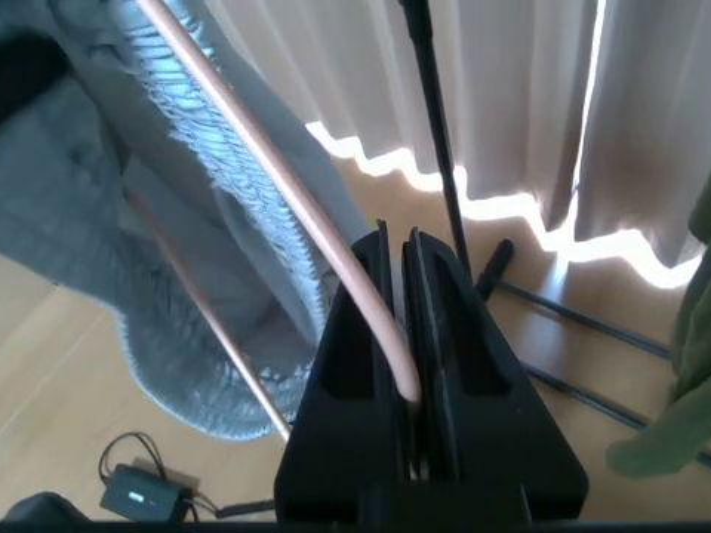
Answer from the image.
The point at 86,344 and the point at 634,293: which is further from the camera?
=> The point at 86,344.
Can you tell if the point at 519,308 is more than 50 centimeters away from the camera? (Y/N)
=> Y.
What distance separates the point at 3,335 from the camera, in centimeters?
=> Around 155 centimeters.
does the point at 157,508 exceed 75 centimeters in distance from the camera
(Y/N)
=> Y.
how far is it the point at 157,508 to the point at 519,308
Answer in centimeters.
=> Around 93 centimeters.
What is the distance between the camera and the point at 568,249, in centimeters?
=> Around 104 centimeters.
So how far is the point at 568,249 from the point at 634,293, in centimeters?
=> Around 16 centimeters.
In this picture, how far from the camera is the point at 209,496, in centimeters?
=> Around 113 centimeters.
